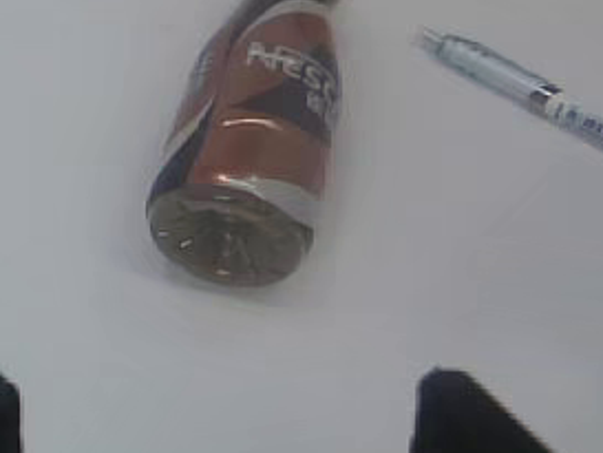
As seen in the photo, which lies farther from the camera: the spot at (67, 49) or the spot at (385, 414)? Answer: spot at (67, 49)
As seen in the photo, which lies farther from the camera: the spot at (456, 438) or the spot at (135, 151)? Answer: spot at (135, 151)
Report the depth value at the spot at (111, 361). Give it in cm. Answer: 37.6
